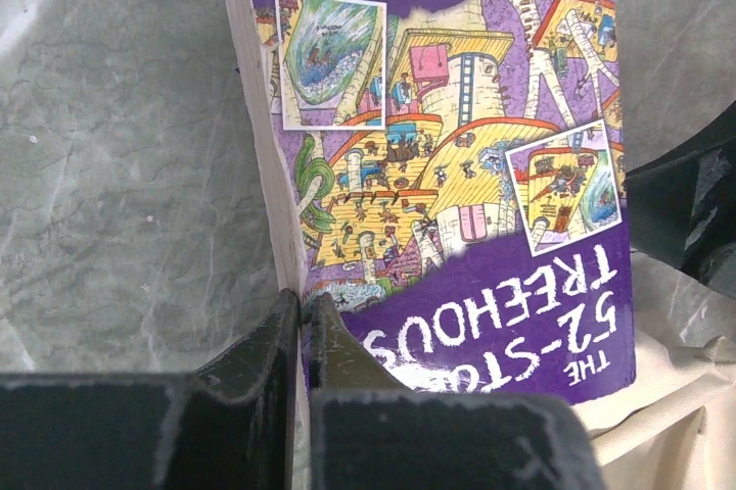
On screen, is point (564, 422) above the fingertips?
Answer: no
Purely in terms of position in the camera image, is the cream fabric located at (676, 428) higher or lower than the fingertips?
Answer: lower
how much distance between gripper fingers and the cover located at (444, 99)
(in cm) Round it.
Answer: 8
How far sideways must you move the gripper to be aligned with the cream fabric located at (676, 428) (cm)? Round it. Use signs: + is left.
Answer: -19
